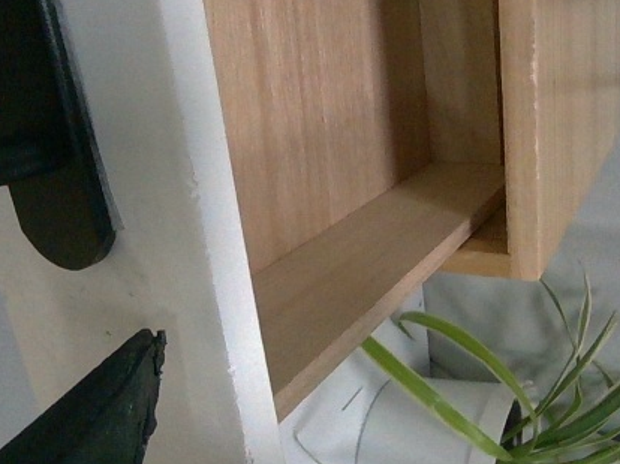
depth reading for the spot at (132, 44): 85 millimeters
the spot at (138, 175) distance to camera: 95 millimeters
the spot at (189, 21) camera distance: 84 millimeters
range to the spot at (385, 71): 266 millimeters
